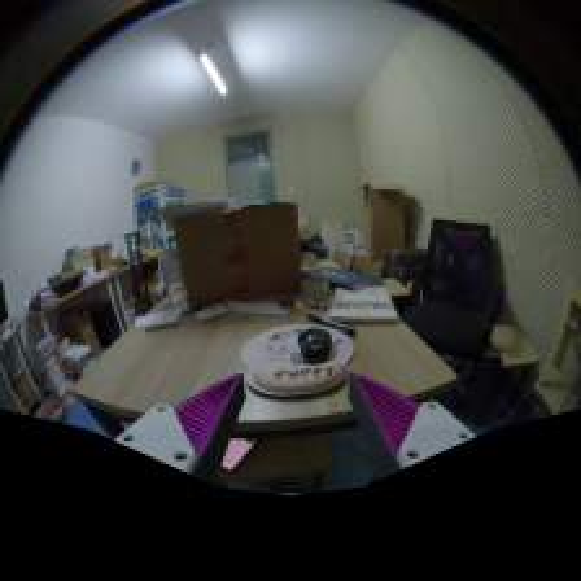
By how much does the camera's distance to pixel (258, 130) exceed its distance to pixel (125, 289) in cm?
92
